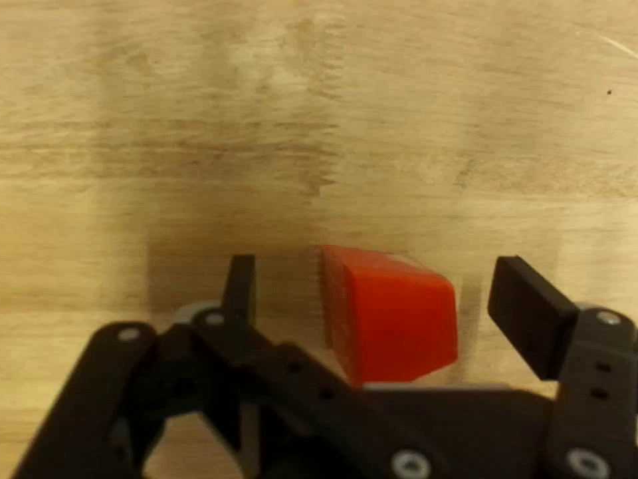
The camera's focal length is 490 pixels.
the point at [514, 44] observed depth: 173mm
the point at [274, 267] observed depth: 171mm
the point at [336, 345] observed depth: 163mm
the point at [377, 210] observed depth: 174mm
the point at [592, 289] observed depth: 192mm
the point at [562, 405] observed depth: 83mm
the point at [401, 118] z distance from camera: 171mm
